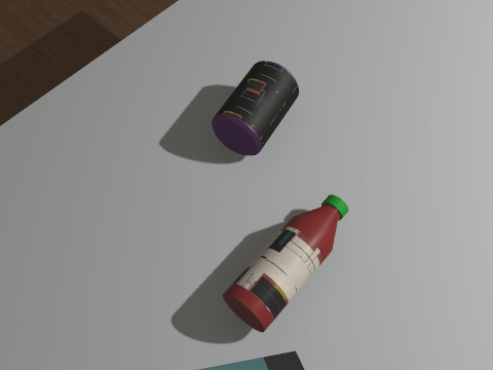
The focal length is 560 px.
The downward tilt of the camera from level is 61°.
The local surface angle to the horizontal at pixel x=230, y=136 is 90°.
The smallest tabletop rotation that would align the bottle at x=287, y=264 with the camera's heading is 37°.
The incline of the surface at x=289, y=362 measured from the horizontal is 47°.
